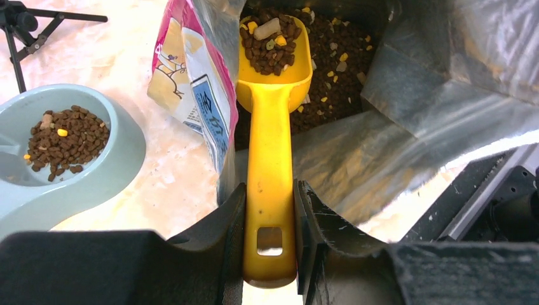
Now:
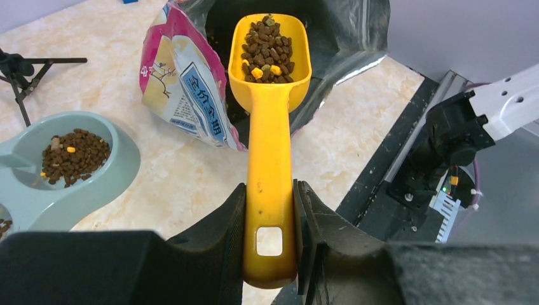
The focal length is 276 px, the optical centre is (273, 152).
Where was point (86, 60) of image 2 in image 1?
[106, 18]
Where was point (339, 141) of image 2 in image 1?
hidden
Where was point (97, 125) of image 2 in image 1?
[97, 105]
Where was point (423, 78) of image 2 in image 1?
hidden
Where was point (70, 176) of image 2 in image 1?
[58, 165]
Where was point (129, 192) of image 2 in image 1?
[125, 196]
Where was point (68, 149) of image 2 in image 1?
[58, 132]
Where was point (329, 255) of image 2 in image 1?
on the gripper
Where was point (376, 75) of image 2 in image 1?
hidden
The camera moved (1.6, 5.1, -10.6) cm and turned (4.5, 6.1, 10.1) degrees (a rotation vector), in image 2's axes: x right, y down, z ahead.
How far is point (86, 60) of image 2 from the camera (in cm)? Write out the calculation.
In image 1: (106, 18)
Lens distortion: small
Corrected for the turn = (106, 18) rotated by (-4.5, -6.1, -10.1) degrees = (49, 69)
Disparity in x = 49 - 86 = -37 px
Pixels from centre = 49 - 273 = -224 px
Depth = (focal length * move right - pixels from centre * move ahead) / disparity = (276 * 1.6 - (-224) * (-10.6)) / (-37) = (441.6 - 2374.4) / (-37) = -1932.8 / (-37) = 52.2 cm
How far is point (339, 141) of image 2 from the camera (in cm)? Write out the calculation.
In image 1: hidden, so can't triangulate
Depth ≈ 51.2 cm
